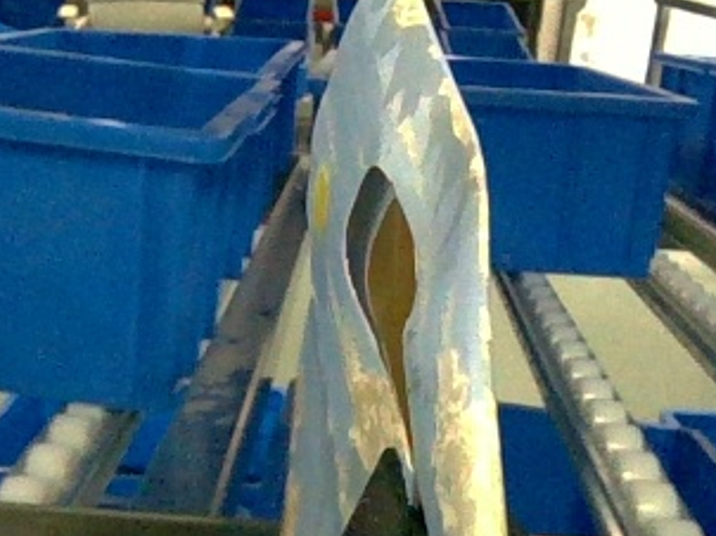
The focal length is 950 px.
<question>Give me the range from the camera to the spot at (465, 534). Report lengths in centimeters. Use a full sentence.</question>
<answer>The range from the camera to the spot at (465, 534) is 7.3 centimeters.</answer>
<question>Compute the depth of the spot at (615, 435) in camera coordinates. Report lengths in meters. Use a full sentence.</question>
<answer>Along the camera's viewing axis, the spot at (615, 435) is 0.581 meters out.</answer>
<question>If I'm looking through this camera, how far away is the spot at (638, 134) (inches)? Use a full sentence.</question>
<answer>The depth of the spot at (638, 134) is 33.5 inches.</answer>
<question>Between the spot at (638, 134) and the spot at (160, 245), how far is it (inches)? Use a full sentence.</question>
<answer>The spot at (638, 134) lies at a distance from the spot at (160, 245) of about 19.7 inches.</answer>
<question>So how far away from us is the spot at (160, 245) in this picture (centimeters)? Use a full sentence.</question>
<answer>The distance between the lens and the spot at (160, 245) is 52.2 centimeters.</answer>
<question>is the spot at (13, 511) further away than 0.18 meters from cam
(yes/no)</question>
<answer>yes</answer>
